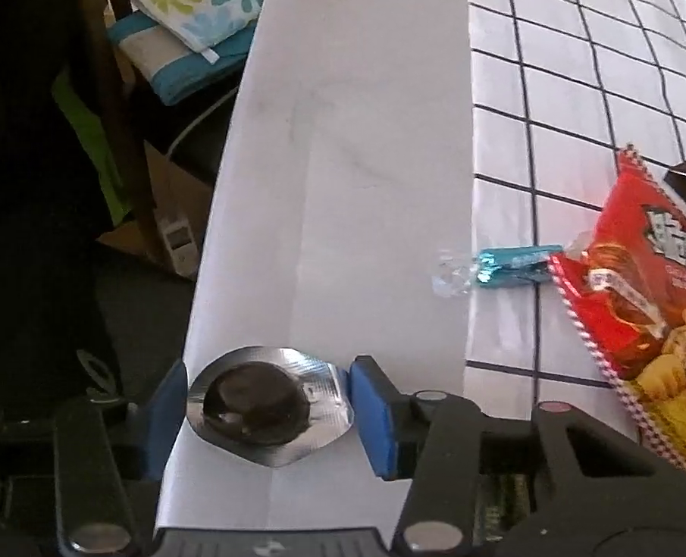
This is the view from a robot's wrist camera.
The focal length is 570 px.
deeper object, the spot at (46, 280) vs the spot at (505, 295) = spot at (46, 280)
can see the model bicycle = False.
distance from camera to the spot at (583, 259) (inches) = 7
